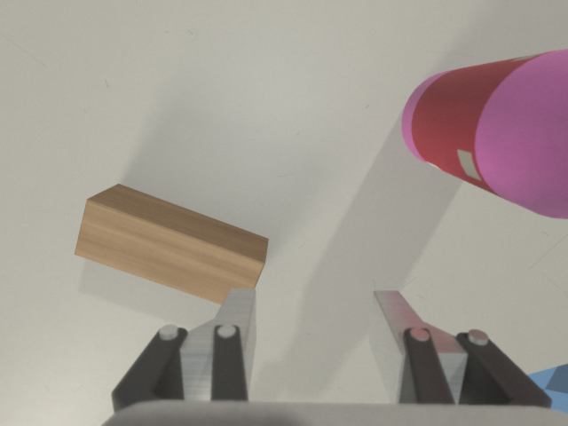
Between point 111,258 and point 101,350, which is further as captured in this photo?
point 101,350

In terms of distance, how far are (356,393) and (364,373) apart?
1.6 centimetres

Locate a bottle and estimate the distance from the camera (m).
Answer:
(498, 129), 0.092 m

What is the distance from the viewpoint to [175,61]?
164mm

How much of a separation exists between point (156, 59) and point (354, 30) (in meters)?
0.092

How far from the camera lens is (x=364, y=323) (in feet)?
0.676

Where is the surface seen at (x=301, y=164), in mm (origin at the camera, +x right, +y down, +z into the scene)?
(9, -24, 178)

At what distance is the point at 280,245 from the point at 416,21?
0.409 ft

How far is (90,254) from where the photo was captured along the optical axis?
0.525 feet

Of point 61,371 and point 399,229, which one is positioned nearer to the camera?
point 399,229

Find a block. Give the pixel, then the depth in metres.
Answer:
(169,244), 0.158 metres

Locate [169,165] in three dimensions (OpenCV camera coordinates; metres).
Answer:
(-0.058, -0.024, 0.179)

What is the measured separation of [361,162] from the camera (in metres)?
0.177

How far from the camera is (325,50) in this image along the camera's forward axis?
0.162 m

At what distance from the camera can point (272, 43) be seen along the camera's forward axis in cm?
16.1

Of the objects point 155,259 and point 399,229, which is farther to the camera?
point 399,229

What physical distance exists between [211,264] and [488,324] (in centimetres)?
16.4

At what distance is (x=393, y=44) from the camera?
161mm

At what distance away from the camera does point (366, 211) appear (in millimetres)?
185
